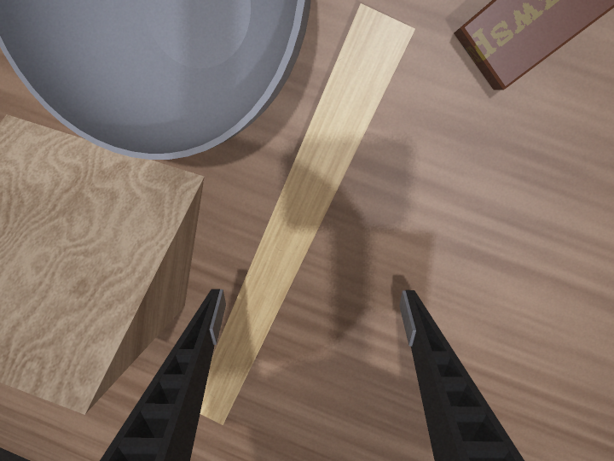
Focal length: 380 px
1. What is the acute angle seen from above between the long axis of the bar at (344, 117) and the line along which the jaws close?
66 degrees
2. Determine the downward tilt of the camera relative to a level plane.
67 degrees
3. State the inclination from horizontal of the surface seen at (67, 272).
45 degrees
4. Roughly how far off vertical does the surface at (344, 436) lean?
90 degrees
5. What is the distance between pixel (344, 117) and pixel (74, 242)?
11 cm
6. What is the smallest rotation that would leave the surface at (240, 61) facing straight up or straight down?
32 degrees
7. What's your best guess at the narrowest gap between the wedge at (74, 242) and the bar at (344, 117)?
2 cm
